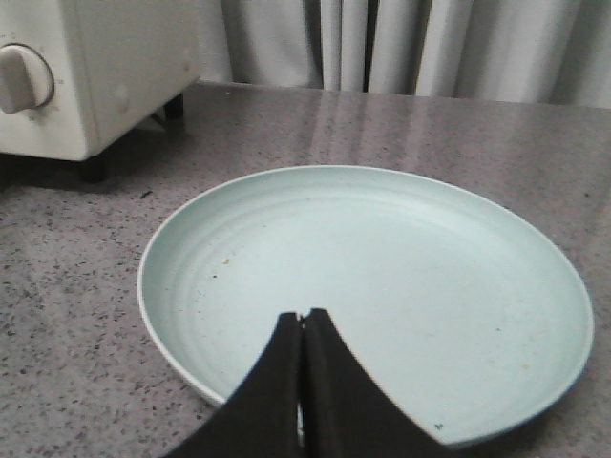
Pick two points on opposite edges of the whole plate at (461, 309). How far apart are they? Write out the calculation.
Physical span: about 19.0 cm
Opposite edges: (143, 258), (592, 338)
Span in the image = sqrt((592 - 143)^2 + (338 - 258)^2) = 456 px
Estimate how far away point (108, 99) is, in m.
0.303
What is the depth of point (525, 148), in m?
0.424
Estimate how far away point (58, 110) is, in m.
0.282
